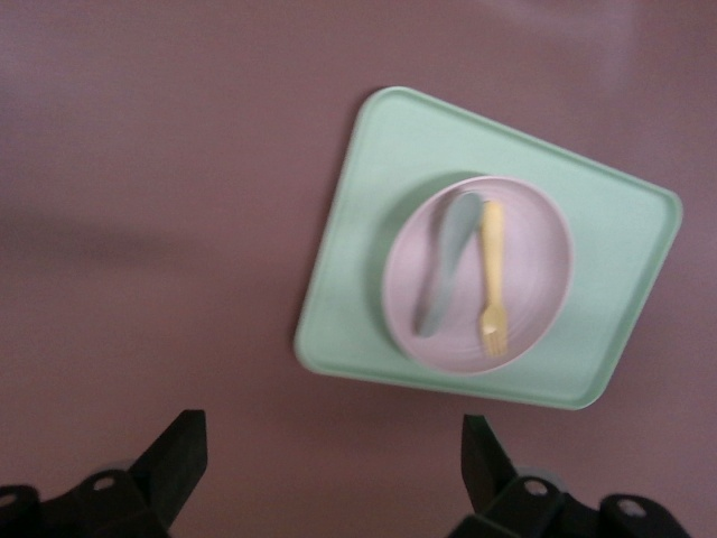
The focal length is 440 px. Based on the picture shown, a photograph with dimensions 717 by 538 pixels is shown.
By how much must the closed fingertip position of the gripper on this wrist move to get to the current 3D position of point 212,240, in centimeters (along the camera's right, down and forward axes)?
(-11.4, -9.0, 19.7)

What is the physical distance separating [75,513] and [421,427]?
412mm

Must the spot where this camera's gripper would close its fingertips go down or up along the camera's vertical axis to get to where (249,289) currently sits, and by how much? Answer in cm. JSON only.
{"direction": "up", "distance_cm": 4.8}

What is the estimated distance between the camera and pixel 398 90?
1.171ft

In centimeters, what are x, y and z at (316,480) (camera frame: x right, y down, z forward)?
(-4.8, 21.7, 45.4)

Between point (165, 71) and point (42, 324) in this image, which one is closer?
point (165, 71)

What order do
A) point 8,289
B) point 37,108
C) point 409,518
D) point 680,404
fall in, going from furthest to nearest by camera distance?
1. point 680,404
2. point 409,518
3. point 8,289
4. point 37,108

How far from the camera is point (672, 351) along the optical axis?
0.541 metres

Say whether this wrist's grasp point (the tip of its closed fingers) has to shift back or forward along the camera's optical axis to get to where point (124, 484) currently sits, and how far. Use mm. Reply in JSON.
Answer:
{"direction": "back", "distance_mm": 61}

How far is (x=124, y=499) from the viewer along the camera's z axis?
9.7cm

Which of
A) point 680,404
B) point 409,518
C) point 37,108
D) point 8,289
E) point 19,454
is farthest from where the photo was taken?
point 680,404

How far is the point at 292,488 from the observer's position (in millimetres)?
449

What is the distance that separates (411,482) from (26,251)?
0.433 m

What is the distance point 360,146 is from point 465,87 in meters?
0.108

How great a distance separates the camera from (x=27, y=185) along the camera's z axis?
0.316m

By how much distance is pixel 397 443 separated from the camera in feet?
1.537

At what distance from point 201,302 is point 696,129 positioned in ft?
1.737

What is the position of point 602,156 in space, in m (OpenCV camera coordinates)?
(0.242, -0.118, 0.435)

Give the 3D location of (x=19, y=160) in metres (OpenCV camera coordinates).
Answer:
(-0.247, -0.082, 0.311)

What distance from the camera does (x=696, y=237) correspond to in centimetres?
49.8

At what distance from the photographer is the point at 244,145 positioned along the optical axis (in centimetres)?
34.7

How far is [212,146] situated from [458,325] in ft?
0.923

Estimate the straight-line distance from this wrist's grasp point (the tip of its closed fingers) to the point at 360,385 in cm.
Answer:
27.7

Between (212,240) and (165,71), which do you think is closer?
(165,71)

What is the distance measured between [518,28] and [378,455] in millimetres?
437

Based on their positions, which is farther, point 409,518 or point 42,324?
point 409,518

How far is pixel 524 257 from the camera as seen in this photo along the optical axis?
0.433 meters
